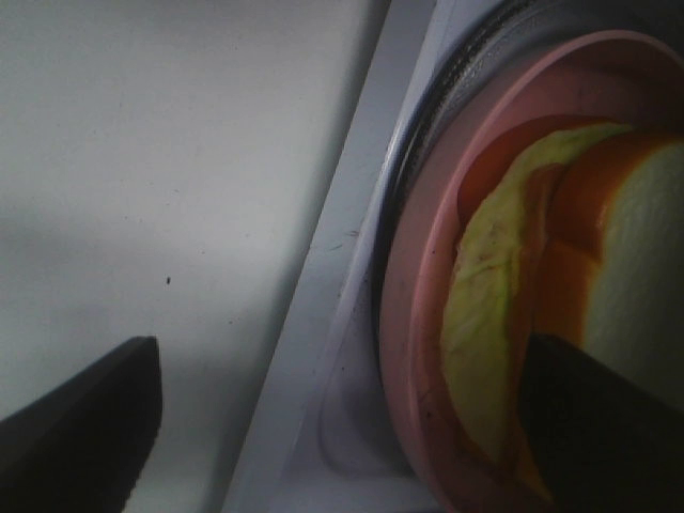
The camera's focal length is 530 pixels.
How far is the pink plate at pixel (412, 322) from me, looking through this camera, in centimeters? Roughly is fine. Answer in a sentence.
It's about 17 centimetres away.
Point (183, 423): more than 50 centimetres from the lens or not? Write 1 for yes and 0 for no.
0
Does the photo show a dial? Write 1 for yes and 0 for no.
0
